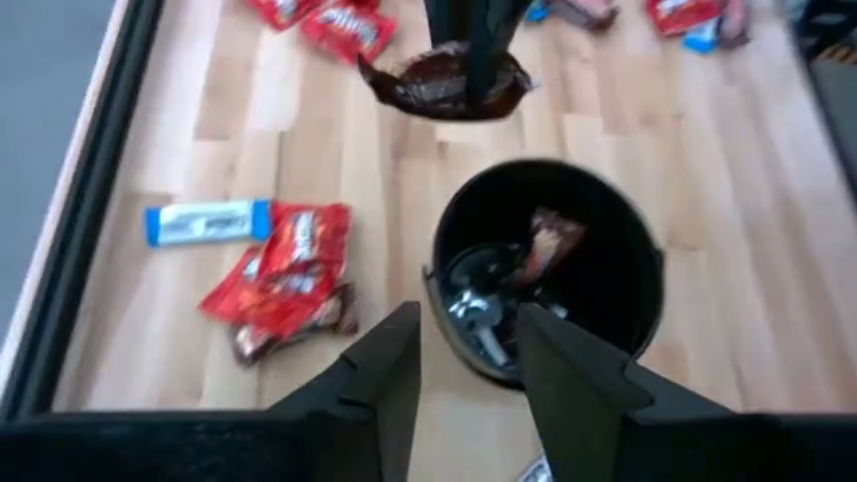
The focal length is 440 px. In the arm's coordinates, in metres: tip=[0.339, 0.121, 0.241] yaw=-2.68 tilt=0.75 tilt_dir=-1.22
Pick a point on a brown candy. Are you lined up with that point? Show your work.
Brown candy: at (423, 93)
Spot straight below the gripper: (414, 390)
Gap right in the image ≈ -0.010 m (measured parallel to the ground, though from here the point appears right of the landing spot)
Gap up in the image ≈ 0.102 m
Image right, in the arm's axes = (cos(yaw), sin(yaw)) = (cos(-2.68), sin(-2.68)) = (-0.895, -0.445)
Image up, in the arm's axes = (-sin(yaw), cos(yaw)) = (0.445, -0.895)
Move = gap right × image right + gap up × image up = -0.010 × (-0.895, -0.445) + 0.102 × (0.445, -0.895) = (0.054, -0.087) m
Target = tip + move = (0.339, 0.121) + (0.054, -0.087) = (0.393, 0.034) m
Distance to move = √(0.054² + (-0.087)²) = 0.102 m
Lined up (within 0.02 m)? 0.102 ≥ 0.02, so no
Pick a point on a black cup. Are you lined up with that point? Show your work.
Black cup: at (605, 283)
Spot straight below the gripper: (414, 390)
Gap right in the image ≈ 0.138 m
Gap up in the image ≈ 0.072 m
Image right, in the arm's axes = (cos(yaw), sin(yaw)) = (cos(-2.68), sin(-2.68)) = (-0.895, -0.445)
Image up, in the arm's axes = (-sin(yaw), cos(yaw)) = (0.445, -0.895)
Move = gap right × image right + gap up × image up = 0.138 × (-0.895, -0.445) + 0.072 × (0.445, -0.895) = (-0.091, -0.126) m
Target = tip + move = (0.339, 0.121) + (-0.091, -0.126) = (0.248, -0.005) m
Distance to move = √((-0.091)² + (-0.126)²) = 0.155 m
Lined up (within 0.02 m)? 0.155 ≥ 0.02, so no
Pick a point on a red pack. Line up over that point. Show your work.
Red pack: at (343, 27)
Spot straight below the gripper: (414, 390)
Gap right in the image ≈ -0.078 m
Gap up in the image ≈ 0.340 m
Image right, in the arm's axes = (cos(yaw), sin(yaw)) = (cos(-2.68), sin(-2.68)) = (-0.895, -0.445)
Image up, in the arm's axes = (-sin(yaw), cos(yaw)) = (0.445, -0.895)
Move = gap right × image right + gap up × image up = -0.078 × (-0.895, -0.445) + 0.340 × (0.445, -0.895) = (0.221, -0.270) m
Target = tip + move = (0.339, 0.121) + (0.221, -0.270) = (0.560, -0.149) m
Distance to move = √(0.221² + (-0.270)²) = 0.349 m
Lined up before moving (within 0.02 m)? 0.349 ≥ 0.02, so no
